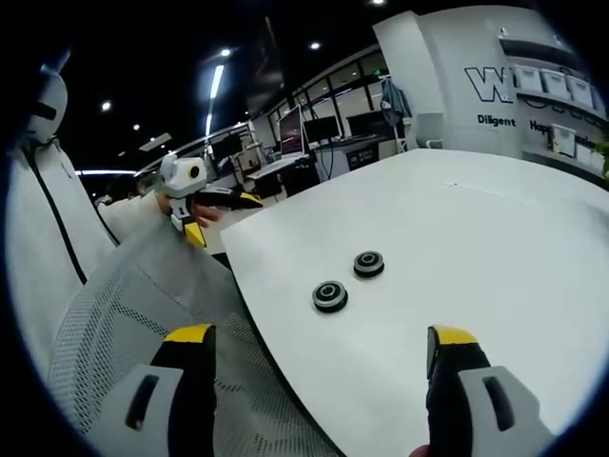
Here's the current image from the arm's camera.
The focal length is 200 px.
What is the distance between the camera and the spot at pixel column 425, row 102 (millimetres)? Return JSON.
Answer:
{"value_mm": 1733}
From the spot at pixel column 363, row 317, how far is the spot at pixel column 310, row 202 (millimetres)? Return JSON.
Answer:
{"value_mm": 458}
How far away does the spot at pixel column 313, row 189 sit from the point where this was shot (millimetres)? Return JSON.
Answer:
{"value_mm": 745}
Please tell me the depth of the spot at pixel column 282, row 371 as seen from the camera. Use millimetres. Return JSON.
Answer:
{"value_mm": 177}
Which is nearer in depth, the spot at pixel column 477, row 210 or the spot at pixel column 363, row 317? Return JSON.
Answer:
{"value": "spot at pixel column 363, row 317"}
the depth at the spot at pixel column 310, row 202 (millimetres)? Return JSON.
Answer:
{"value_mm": 625}
